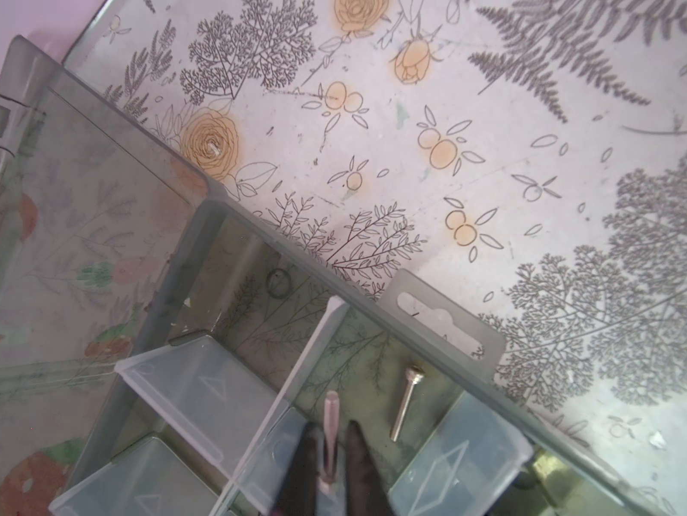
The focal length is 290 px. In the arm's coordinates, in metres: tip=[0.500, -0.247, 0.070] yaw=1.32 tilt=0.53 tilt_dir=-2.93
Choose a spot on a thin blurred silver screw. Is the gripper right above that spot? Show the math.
Thin blurred silver screw: pixel (332, 411)
Spot straight below the gripper: (336, 431)
Gap right in the image: about -0.002 m
Gap up in the image: about 0.005 m
Image right, in the arm's axes = (cos(yaw), sin(yaw)) = (cos(1.32), sin(1.32)) = (0.248, 0.969)
Image up, in the arm's axes = (-sin(yaw), cos(yaw)) = (-0.969, 0.248)
Move = gap right * image right + gap up * image up = -0.002 * (0.248, 0.969) + 0.005 * (-0.969, 0.248) = (-0.005, -0.001) m
Goal = tip + move = (0.500, -0.247) + (-0.005, -0.001) = (0.495, -0.248) m
Distance to move = sqrt((-0.005)^2 + (-0.001)^2) = 0.005 m
Lined up (within 0.02 m)? 0.005 < 0.02, so yes
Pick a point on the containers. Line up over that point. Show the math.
Containers: pixel (361, 358)
Spot straight below the gripper: (336, 431)
Gap right in the image: about -0.001 m
Gap up in the image: about 0.007 m
Image right, in the arm's axes = (cos(yaw), sin(yaw)) = (cos(1.32), sin(1.32)) = (0.248, 0.969)
Image up, in the arm's axes = (-sin(yaw), cos(yaw)) = (-0.969, 0.248)
Move = gap right * image right + gap up * image up = -0.001 * (0.248, 0.969) + 0.007 * (-0.969, 0.248) = (-0.007, 0.001) m
Goal = tip + move = (0.500, -0.247) + (-0.007, 0.001) = (0.493, -0.246) m
Distance to move = sqrt((-0.007)^2 + 0.001^2) = 0.007 m
Lined up before the move (within 0.02 m)? 0.007 < 0.02, so yes
